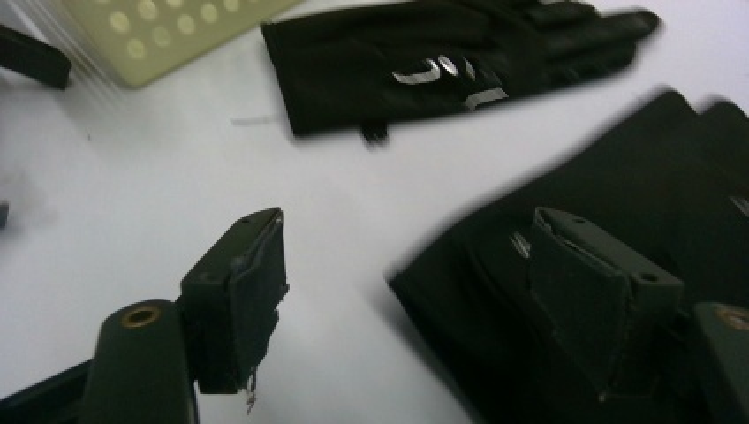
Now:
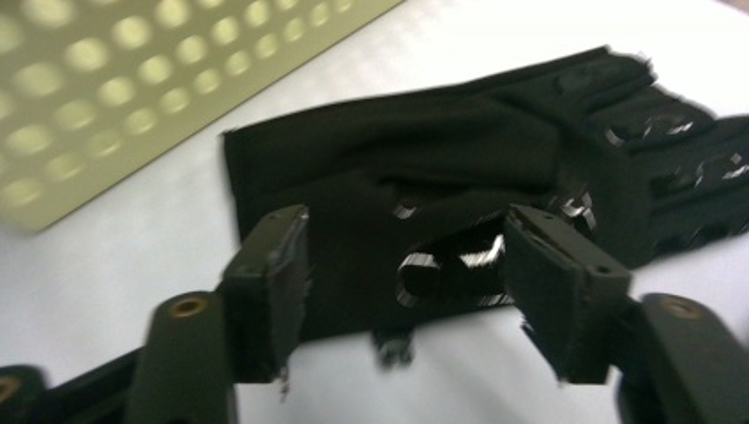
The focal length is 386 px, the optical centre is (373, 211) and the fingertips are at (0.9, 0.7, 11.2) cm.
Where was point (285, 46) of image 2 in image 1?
out of view
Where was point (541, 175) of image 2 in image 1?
[475, 40]
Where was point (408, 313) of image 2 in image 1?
[385, 111]
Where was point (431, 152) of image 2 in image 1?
[404, 33]
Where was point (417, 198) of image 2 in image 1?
[395, 51]
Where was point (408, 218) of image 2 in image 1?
[389, 60]
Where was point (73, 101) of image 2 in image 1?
out of view
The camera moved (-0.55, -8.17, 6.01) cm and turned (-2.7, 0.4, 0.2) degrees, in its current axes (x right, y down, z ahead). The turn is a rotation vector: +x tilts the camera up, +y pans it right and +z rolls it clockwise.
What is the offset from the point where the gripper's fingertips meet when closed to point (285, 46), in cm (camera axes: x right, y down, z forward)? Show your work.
In image 1: out of view, so can't triangulate
Depth ≈ 17.5 cm
Right of the camera = (x − centre x) × depth ÷ focal length = (285 − 373) × 17.5 ÷ 386 = -4.0 cm
Down from the camera = (y − centre y) × depth ÷ focal length = (46 − 211) × 17.5 ÷ 386 = -7.5 cm
Offset = (right, down, depth) − fingertips = (-4.0, -7.5, 17.5) − (0.9, 0.7, 11.2) = (-4.9, -8.2, 6.3) cm
Between the fingers? no
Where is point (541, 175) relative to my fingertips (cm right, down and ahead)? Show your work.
In image 1: (475, 40)
Lens distortion: small
Without the rotation = (475, 40) rotated by (2.7, -0.4, -0.2) degrees = (474, 18)
Disparity in y = 18 − 175 = -157 px
Pixels from centre = 18 − 211 = -193 px
Depth = (focal length × move down − pixels from centre × move ahead) ÷ disparity = (386 × (-8.17) − (-193) × 6.01) ÷ (-157) = (-3153.62 − (-1159.93)) ÷ (-157) = -1993.69 ÷ (-157) = 12.7 cm
Right of the camera = (x − centre x) × depth ÷ focal length = (541 − 373) × 12.7 ÷ 386 = 5.5 cm
Down from the camera = (y − centre y) × depth ÷ focal length = (175 − 211) × 12.7 ÷ 386 = -1.2 cm
Offset = (right, down, depth) − fingertips = (5.5, -1.2, 12.7) − (0.9, 0.7, 11.2) = (4.6, -1.9, 1.5) cm
Between the fingers? no
